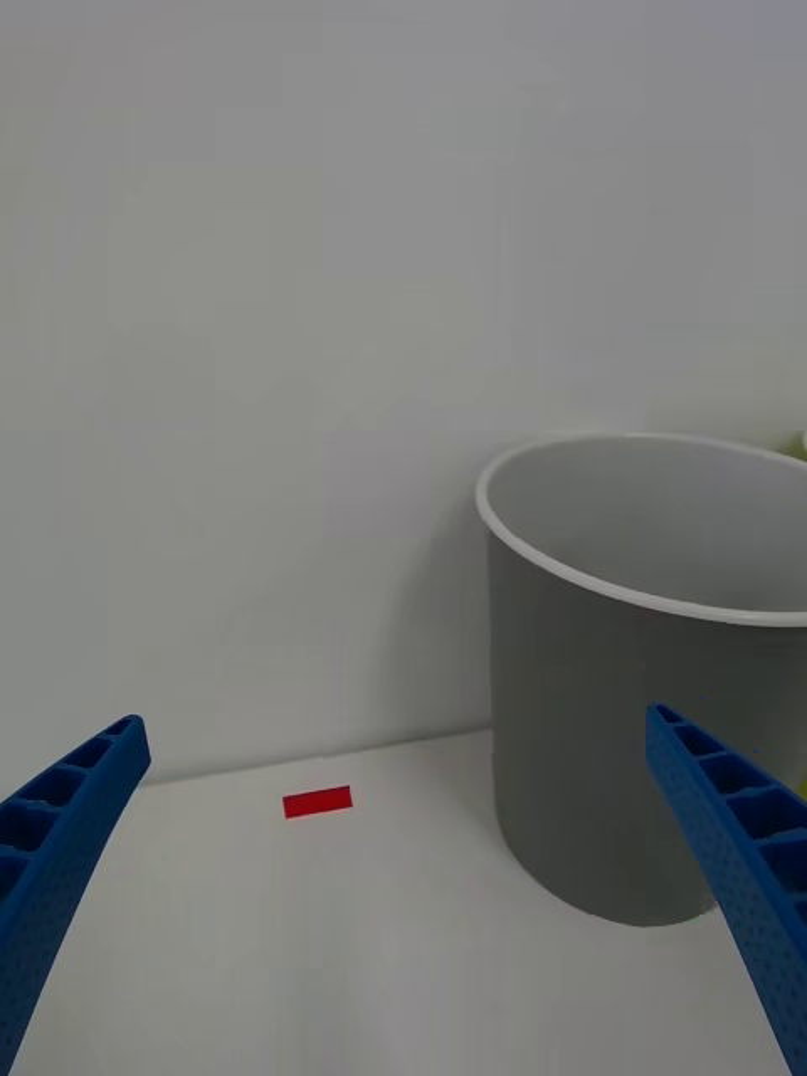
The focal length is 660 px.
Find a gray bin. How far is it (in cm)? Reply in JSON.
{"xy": [601, 584], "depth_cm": 26.4}
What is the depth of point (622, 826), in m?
0.33
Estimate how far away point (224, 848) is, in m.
0.42
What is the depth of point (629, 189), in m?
0.36
